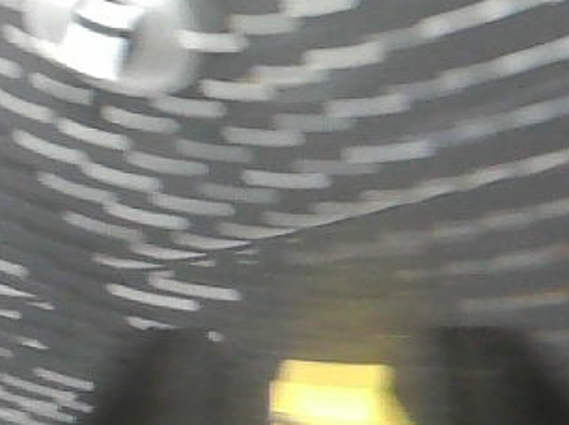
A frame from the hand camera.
Q1. The spot at 562,258 is how far from the camera? Reply in plain English.
A1. Its depth is about 25 cm.

Q2. Okay, how far behind the spot at 407,13 does the spot at 474,315 sit? Reply in plain English.
A2. 7 cm, approximately.

Q3. Distance of the spot at 545,82 from the lens? Reply in plain English.
A3. I'd say 22 cm.

Q4. Find the distance between the spot at 513,291 and the camera. Reply in plain English.
A4. Around 26 cm.

